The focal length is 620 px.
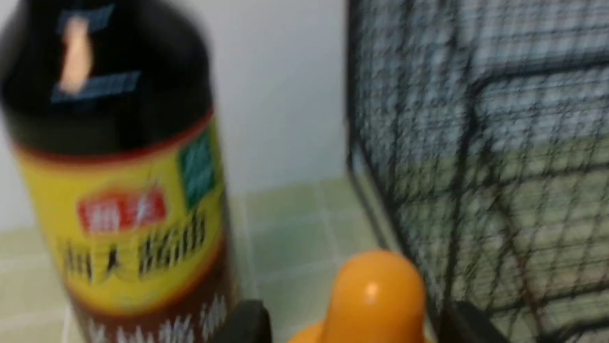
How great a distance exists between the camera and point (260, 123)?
37.4cm

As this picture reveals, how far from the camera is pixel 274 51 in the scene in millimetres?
349

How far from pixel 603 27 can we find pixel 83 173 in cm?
35.1

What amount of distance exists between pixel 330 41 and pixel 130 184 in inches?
7.78

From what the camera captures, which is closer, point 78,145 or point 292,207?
point 78,145

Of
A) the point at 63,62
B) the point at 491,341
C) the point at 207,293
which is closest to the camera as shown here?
the point at 491,341

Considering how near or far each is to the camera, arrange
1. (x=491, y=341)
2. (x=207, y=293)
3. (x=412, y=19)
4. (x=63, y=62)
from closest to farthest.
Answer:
1. (x=491, y=341)
2. (x=63, y=62)
3. (x=207, y=293)
4. (x=412, y=19)

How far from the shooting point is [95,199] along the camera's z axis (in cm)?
18.7

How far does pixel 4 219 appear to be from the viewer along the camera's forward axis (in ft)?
1.23

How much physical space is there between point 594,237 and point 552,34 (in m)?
0.14

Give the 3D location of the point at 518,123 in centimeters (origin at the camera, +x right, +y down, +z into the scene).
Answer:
(14.9, -3.4, 42.9)

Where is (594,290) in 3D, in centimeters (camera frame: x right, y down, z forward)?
(17.0, 7.0, 35.6)

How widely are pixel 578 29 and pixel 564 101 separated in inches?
1.92

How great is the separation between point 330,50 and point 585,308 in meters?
0.21

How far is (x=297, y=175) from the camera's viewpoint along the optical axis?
1.315ft

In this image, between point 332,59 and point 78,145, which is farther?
point 332,59

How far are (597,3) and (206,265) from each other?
309 millimetres

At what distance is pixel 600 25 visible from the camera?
0.40 metres

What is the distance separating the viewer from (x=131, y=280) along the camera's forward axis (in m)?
0.21

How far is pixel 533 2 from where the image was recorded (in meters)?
0.38

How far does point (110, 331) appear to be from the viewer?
0.725 ft

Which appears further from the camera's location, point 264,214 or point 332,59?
point 264,214

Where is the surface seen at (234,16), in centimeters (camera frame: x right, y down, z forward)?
(-3.6, -8.1, 33.3)
